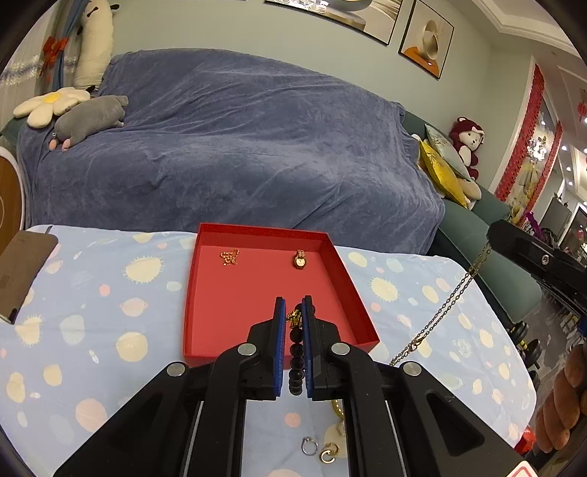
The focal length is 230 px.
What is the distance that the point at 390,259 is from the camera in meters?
0.530

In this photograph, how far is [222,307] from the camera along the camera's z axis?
12.21 inches

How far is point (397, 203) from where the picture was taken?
39.78 inches

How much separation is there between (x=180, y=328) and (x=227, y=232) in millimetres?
190

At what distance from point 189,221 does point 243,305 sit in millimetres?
588

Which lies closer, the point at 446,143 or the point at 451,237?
the point at 451,237

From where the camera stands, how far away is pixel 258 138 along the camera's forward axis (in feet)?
3.351

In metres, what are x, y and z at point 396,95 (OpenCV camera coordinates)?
(0.808, -1.136, 1.438)

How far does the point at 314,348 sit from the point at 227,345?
0.230 m

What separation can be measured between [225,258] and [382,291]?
30.9cm

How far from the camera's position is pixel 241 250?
41.7 cm

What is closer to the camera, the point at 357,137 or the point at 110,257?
the point at 110,257

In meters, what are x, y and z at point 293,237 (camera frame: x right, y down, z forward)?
(0.000, -0.002, 0.435)

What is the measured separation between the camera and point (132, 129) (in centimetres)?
82.6

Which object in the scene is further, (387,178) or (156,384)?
(387,178)

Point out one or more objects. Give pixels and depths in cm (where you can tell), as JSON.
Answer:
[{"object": "small gold chain", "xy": [229, 257]}, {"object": "planet-print tablecloth", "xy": [108, 333], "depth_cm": 21.0}, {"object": "long bronze chain necklace", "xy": [443, 310]}, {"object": "hoop earring", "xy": [329, 454]}, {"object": "gold watch", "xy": [300, 260], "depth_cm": 41.6}, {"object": "open red box", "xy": [235, 307], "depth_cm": 31.7}]

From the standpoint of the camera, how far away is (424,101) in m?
1.485

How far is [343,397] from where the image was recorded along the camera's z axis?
0.207 feet
